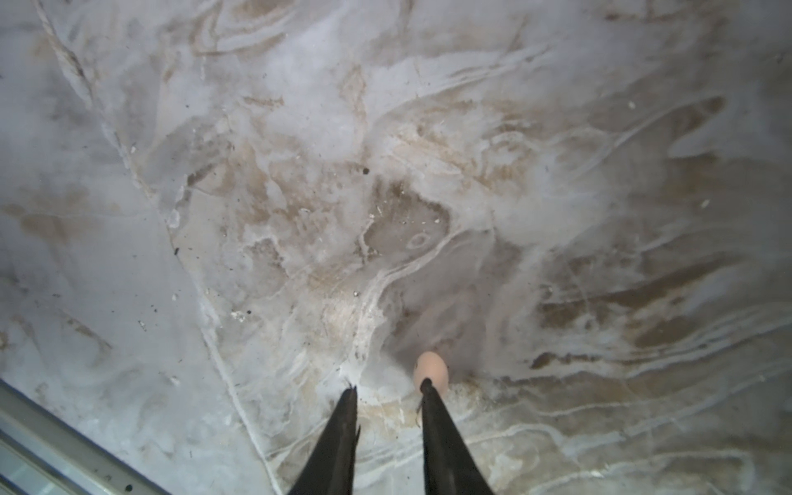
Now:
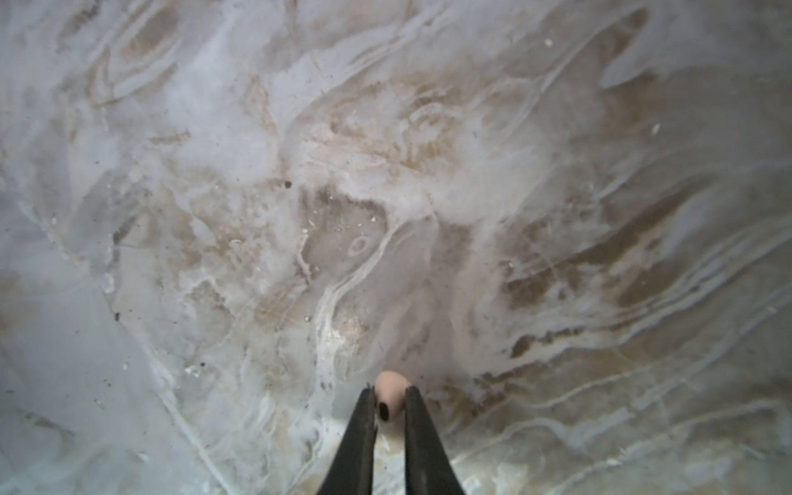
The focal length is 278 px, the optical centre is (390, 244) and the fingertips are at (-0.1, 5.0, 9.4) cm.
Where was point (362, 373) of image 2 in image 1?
[395, 352]
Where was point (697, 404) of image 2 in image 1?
[679, 441]
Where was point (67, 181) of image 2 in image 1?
[153, 116]
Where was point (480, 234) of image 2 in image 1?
[530, 256]
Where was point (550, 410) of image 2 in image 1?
[553, 419]
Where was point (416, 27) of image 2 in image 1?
[516, 60]
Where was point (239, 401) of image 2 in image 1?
[276, 352]
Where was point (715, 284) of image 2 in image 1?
[720, 345]
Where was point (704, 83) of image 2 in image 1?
[756, 174]
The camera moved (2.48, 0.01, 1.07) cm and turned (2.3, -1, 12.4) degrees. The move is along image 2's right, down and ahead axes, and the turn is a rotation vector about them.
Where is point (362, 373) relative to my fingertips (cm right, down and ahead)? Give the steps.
Same point in image 1: (395, 352)
Lens distortion: small
Without the rotation = (395, 352) rotated by (-2.3, 1, -12.4) degrees = (425, 361)
Parallax in x = 425 - 362 = 63 px
Pixels from centre = 425 - 390 = 35 px
Depth = (focal length × move right - pixels from centre × move ahead) / parallax = (278 × 2.48 - 35 × 1.07) / 63 = (689.44 - 37.45) / 63 = 651.99 / 63 = 10.3 cm
Right of the camera ≈ -1.0 cm
Down from the camera ≈ 4.5 cm
Offset = (right, down, depth) - fingertips = (-1.0, 4.5, 10.3) - (-0.1, 5.0, 9.4) = (-0.9, -0.5, 0.9) cm
If I closed now, would that point be between the fingertips? maybe
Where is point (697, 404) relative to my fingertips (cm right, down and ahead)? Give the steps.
Same point in image 1: (679, 441)
Lens distortion: small, but non-square pixels can throw off triangulation
Depth by eye ≈ 9.0 cm
Right of the camera ≈ 10.0 cm
Down from the camera ≈ 4.8 cm
Offset = (right, down, depth) - fingertips = (10.0, 4.8, 9.0) - (-0.1, 5.0, 9.4) = (10.1, -0.2, -0.4) cm
If I closed now, would that point be between the fingertips? no
